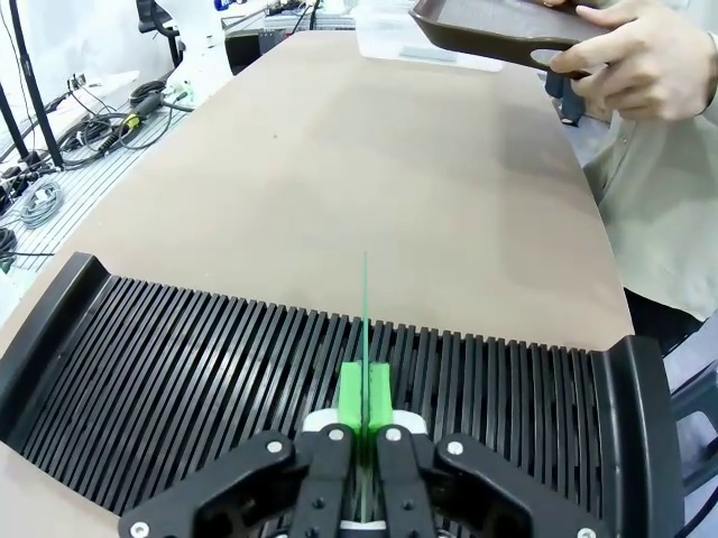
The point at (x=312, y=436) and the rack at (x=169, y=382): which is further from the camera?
The rack at (x=169, y=382).
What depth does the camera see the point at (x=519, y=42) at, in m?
0.266 metres.
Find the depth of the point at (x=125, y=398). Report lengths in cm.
23.8 centimetres.
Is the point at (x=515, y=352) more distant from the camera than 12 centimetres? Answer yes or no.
Yes.
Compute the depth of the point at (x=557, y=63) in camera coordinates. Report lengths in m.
0.255 metres.
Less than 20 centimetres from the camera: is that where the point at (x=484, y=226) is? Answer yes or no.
No.
